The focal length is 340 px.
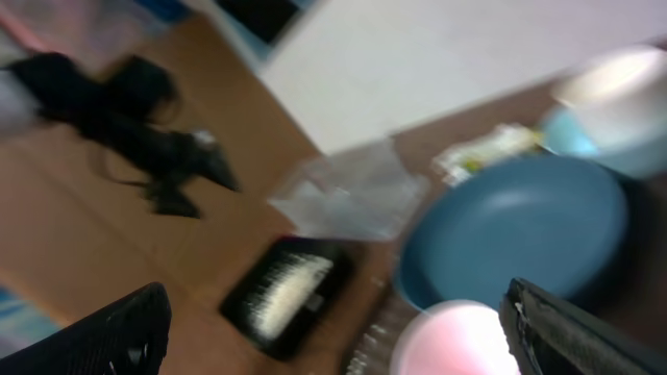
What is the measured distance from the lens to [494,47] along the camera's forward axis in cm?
58.1

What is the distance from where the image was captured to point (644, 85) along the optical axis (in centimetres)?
26.2

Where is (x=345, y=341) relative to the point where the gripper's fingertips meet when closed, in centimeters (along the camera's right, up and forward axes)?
(1.8, -14.7, 30.0)

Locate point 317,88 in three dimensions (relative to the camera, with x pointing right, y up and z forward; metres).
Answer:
(-0.037, 0.277, 0.958)

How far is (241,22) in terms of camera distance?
3.401 feet

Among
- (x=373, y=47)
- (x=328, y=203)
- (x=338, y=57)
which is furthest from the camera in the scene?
(x=338, y=57)

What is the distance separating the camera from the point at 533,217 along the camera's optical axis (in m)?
0.342

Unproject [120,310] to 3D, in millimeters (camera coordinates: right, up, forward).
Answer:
(-46, -28, 74)

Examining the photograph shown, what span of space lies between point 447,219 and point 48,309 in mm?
904

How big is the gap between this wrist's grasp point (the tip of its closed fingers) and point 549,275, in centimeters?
26.5

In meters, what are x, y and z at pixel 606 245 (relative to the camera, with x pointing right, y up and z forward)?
(0.212, -0.046, 0.258)

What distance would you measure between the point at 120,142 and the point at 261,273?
370mm

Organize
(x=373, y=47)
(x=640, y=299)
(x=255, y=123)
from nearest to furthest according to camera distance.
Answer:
(x=640, y=299) < (x=373, y=47) < (x=255, y=123)

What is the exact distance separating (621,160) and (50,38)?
1.149 meters

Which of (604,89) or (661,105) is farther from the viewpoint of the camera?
(604,89)

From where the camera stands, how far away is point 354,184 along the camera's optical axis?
49.4cm

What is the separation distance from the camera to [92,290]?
0.815 metres

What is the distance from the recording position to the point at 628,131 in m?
0.285

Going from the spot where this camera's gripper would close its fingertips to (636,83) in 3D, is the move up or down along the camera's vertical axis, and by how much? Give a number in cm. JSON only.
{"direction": "up", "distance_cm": 11.6}

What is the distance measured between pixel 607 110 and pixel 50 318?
1.069 metres

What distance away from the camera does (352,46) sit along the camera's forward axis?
0.777m

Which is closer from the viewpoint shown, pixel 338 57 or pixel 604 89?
pixel 604 89

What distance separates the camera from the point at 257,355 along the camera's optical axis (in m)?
0.491

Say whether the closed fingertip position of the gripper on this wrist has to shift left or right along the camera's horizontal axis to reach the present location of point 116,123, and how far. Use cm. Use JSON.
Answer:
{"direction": "left", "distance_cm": 26.6}

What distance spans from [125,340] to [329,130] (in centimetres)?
101.4

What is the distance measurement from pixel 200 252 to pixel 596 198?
904 millimetres

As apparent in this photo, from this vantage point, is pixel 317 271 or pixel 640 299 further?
pixel 317 271
